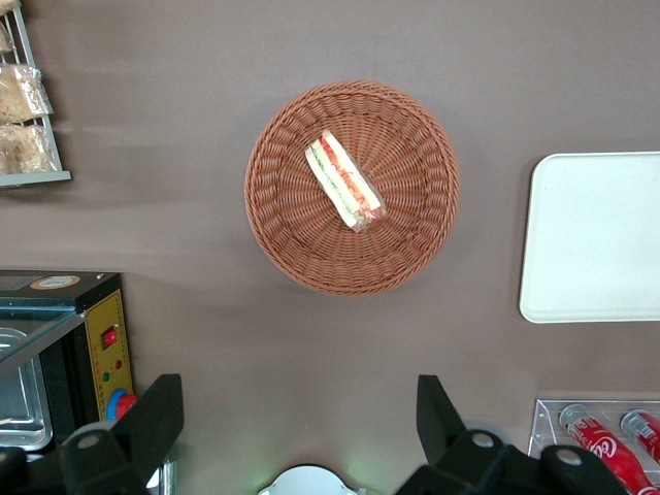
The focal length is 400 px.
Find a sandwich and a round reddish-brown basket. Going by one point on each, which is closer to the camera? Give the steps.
Sandwich: at (345, 183), depth ≈ 49.4 cm
Round reddish-brown basket: at (279, 232), depth ≈ 58.9 cm
Depths: 49.4 < 58.9
Closer: sandwich
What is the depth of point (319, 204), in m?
0.593
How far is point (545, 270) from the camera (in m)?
0.626
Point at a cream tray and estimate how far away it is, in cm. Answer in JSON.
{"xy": [598, 237], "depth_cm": 61.2}
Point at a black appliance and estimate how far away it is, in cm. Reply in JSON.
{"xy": [62, 341], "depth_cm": 51.1}
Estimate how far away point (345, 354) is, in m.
0.669
